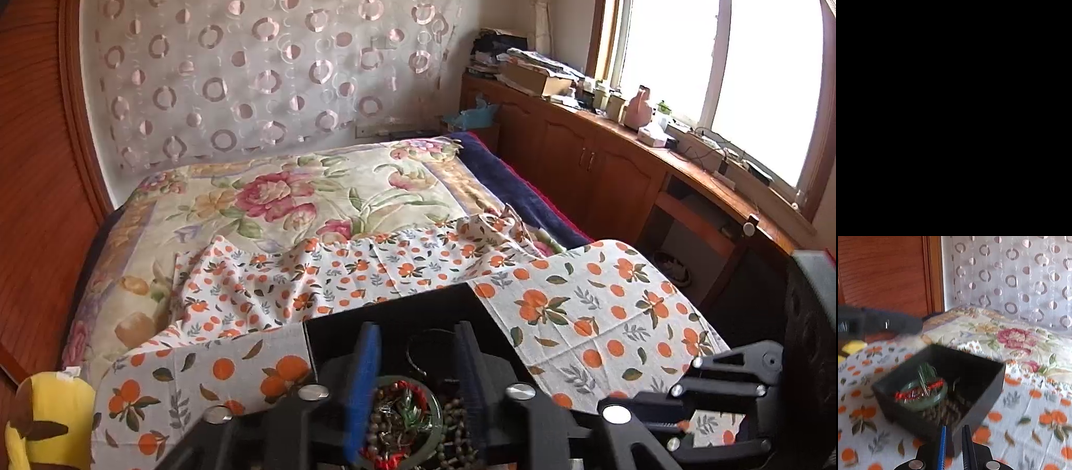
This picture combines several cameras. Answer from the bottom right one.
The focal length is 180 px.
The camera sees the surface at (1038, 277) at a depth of one thousand six hundred forty-four millimetres.
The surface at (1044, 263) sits one thousand five hundred thirty-five millimetres from the camera.
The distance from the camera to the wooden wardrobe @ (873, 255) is eight hundred thirty-four millimetres.
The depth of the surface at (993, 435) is one hundred ninety-four millimetres.
